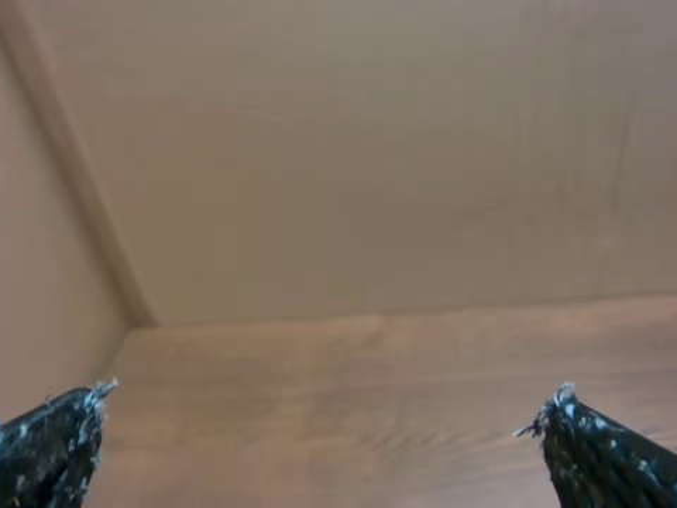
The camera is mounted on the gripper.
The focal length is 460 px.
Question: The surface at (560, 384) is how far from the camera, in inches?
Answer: around 25.6 in

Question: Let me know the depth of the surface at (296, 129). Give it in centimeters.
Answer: around 67.1 cm

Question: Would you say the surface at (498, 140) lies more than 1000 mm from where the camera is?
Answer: no

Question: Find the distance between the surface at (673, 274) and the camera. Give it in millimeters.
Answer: around 748 mm

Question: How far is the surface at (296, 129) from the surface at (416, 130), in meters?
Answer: around 0.173 m

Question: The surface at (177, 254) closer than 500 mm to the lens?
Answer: no

